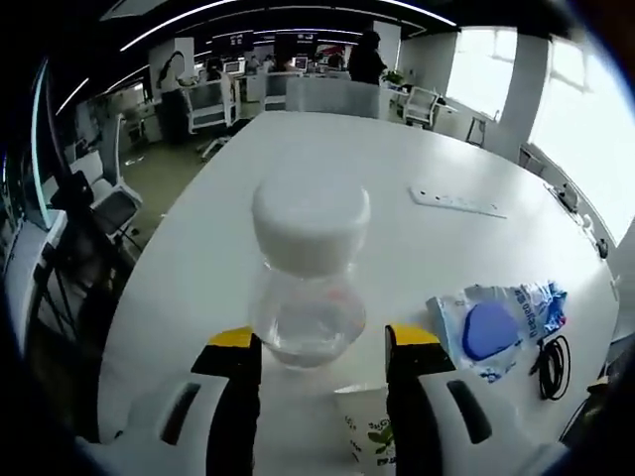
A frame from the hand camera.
So how far away from us is the surface at (455, 192) in this picture? Use a full sentence.
=> The surface at (455, 192) lies at roughly 16.0 in from the camera.
If I'm looking through this camera, how far away is the surface at (479, 262)? Use a full sentence.
=> The surface at (479, 262) lies at roughly 10.5 in from the camera.
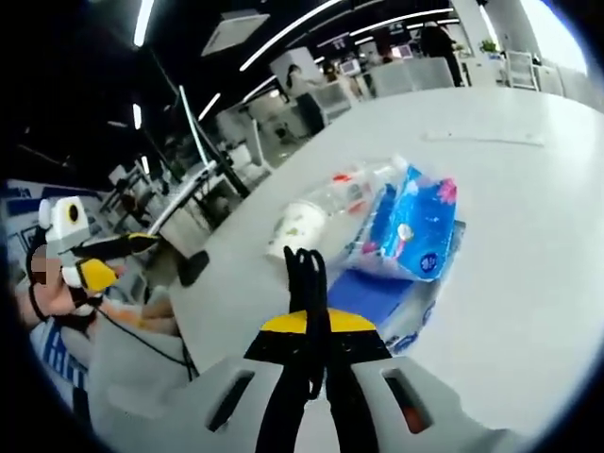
So how far away from us is the surface at (334, 155) in this picture? Use a full sentence.
=> The surface at (334, 155) lies at roughly 19.8 in from the camera.
If I'm looking through this camera, how far away is the surface at (250, 263)? Use a full sentence.
=> The surface at (250, 263) lies at roughly 12.7 in from the camera.
